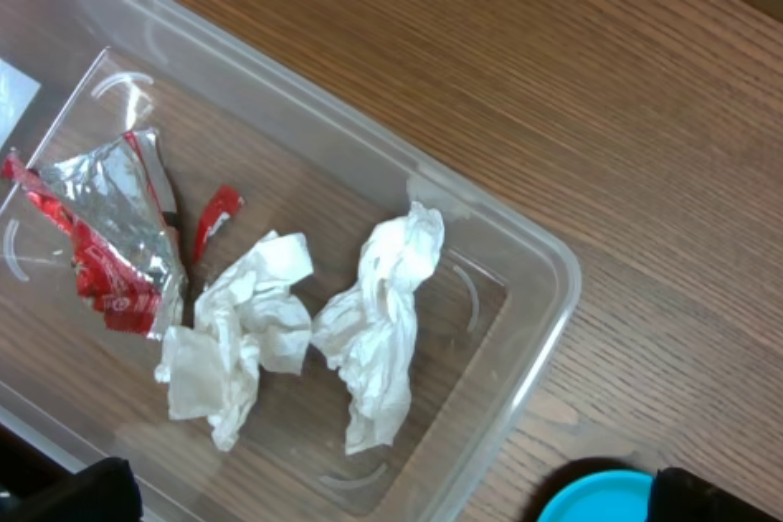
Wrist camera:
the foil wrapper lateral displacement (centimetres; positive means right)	-17.1
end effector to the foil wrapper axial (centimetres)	23.5
